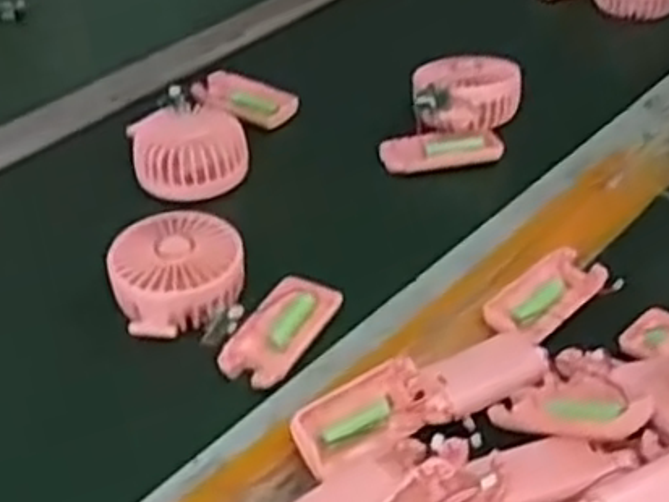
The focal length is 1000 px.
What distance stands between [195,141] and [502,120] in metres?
0.248

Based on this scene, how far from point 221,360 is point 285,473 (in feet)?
0.300

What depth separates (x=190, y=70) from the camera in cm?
87.9

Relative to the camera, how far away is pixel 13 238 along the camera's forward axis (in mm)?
853

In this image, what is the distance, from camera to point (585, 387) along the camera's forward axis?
1.906ft

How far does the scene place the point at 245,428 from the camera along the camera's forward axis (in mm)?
578

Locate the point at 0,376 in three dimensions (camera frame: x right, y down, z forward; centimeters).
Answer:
(-29.0, 10.9, 86.0)

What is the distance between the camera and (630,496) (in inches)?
19.24

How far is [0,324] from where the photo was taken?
33.83 inches

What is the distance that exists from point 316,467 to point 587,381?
0.550 ft

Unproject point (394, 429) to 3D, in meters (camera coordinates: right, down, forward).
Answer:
(0.035, 0.106, 0.586)

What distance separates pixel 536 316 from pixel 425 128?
0.218 m

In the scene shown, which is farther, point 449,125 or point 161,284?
point 449,125

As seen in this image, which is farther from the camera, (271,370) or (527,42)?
(527,42)

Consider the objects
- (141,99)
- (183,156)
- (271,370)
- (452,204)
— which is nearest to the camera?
(271,370)

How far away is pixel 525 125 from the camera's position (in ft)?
3.550

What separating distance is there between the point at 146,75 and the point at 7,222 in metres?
0.174

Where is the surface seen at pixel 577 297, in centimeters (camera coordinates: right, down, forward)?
(16.5, 3.1, 67.6)

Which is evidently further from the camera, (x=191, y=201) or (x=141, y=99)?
(x=141, y=99)

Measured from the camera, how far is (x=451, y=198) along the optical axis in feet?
3.383

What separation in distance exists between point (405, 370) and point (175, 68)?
40.1 centimetres

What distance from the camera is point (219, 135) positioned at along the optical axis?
0.766m

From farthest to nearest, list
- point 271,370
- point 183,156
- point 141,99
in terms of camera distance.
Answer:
point 141,99
point 183,156
point 271,370
